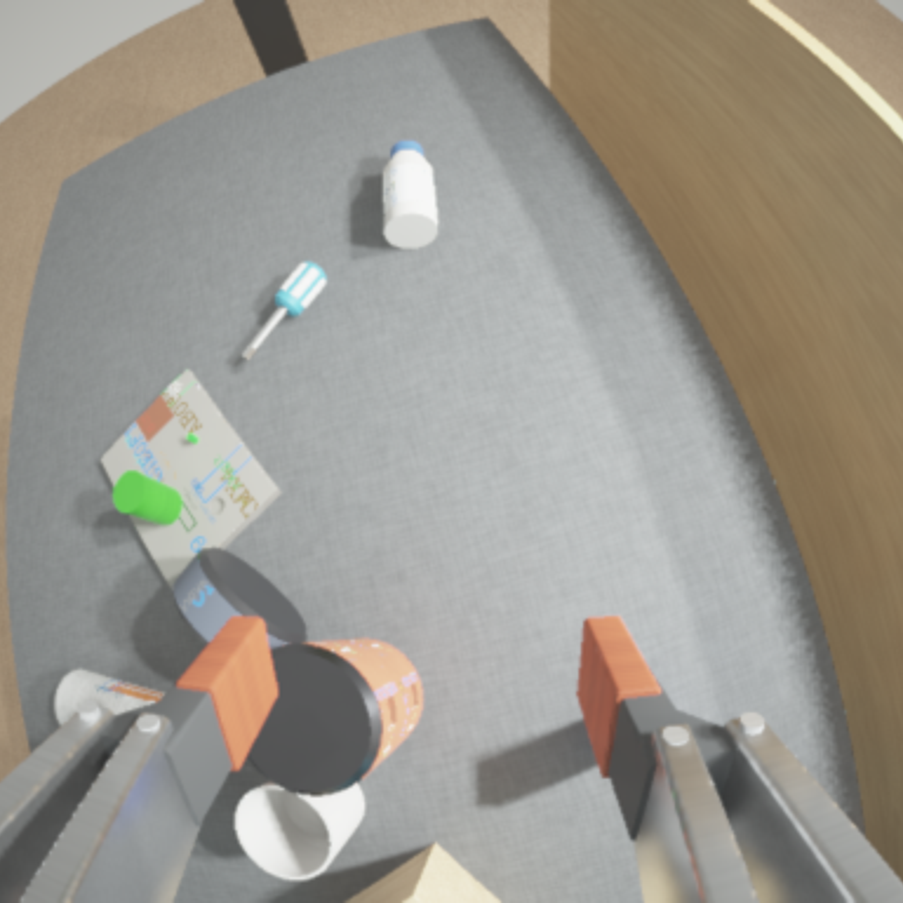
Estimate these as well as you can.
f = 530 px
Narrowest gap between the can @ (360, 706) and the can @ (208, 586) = 0.2 in
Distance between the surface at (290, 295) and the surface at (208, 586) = 9.1 in
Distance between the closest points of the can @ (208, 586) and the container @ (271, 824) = 2.5 in
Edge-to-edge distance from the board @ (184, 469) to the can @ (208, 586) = 1.0 in
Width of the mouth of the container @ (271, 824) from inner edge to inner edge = 2.2 in
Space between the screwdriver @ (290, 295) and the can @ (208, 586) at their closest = 6.0 in
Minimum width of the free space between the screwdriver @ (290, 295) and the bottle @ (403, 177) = 2.3 in
